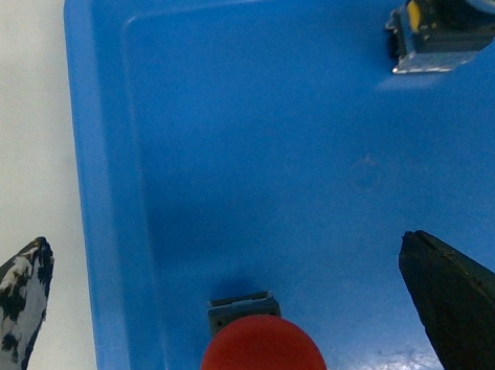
(1) does the red button fall within 2.6 cm of gripper tips
Solution: no
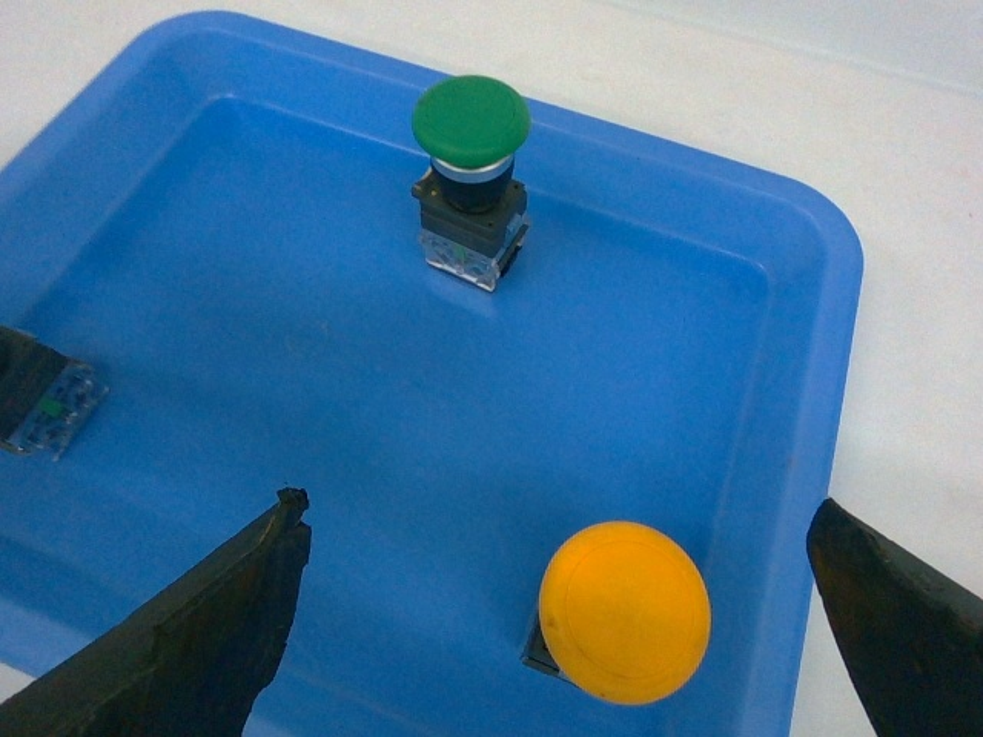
(2) does the yellow button fall within 8 cm of gripper tips
Solution: yes
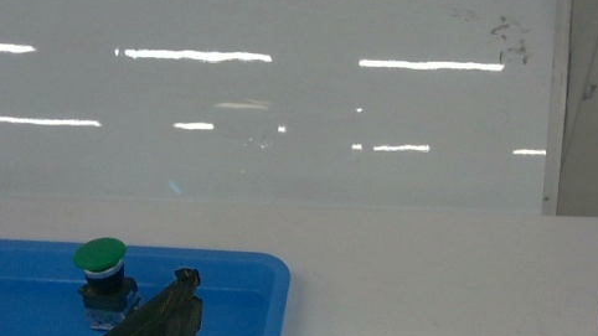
(3) does the blue box seen at <249, 322> fall within 22 cm of gripper tips
Solution: no
